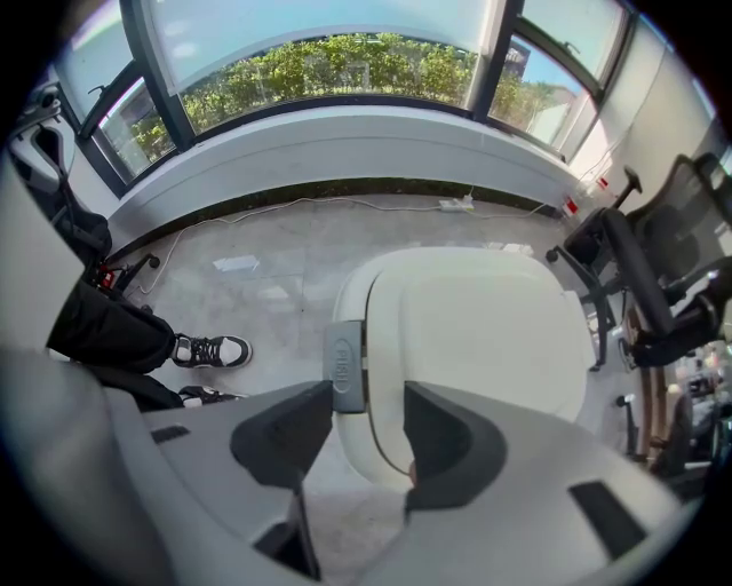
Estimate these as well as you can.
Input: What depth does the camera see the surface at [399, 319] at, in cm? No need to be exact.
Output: Roughly 13 centimetres.
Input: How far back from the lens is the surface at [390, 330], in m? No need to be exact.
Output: Roughly 0.13 metres.
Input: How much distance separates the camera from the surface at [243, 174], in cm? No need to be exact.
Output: Roughly 60 centimetres.
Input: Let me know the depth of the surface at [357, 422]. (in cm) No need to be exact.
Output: Roughly 11 centimetres.
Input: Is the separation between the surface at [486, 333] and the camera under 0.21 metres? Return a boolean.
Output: True
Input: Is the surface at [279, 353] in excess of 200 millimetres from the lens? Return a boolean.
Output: True
